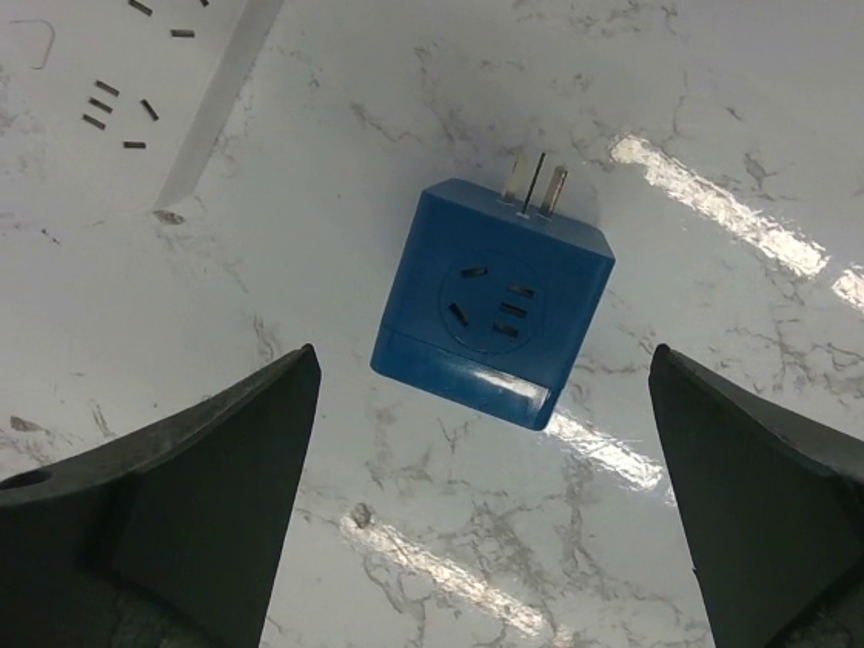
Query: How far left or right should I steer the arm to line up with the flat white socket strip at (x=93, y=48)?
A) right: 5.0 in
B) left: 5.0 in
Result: B
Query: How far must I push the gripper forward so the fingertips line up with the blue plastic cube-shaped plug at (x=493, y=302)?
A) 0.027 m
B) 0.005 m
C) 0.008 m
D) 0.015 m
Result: A
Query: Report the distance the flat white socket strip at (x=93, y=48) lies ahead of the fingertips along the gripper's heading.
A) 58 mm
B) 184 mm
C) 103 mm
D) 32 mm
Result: C
